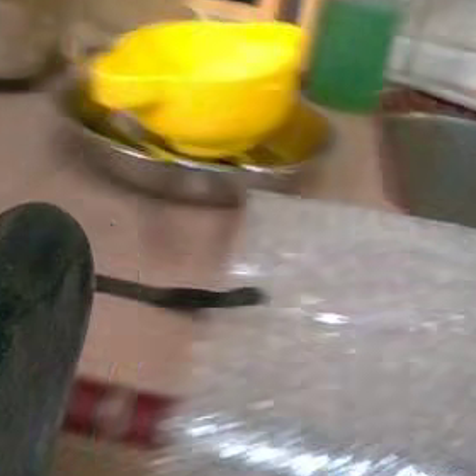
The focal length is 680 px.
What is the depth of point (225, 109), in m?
0.360
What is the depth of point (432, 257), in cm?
30.5
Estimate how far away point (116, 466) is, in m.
0.207
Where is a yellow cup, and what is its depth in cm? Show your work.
Location: (209, 85)
Edges: (92, 87), (296, 92)
Span in pixels = √((296 - 92)² + (92 - 87)²) = 204 px
True span ≈ 11.3 cm
Distance = focal length × true span / span in pixels = 680 × 11.3 / 204 = 37.7 cm
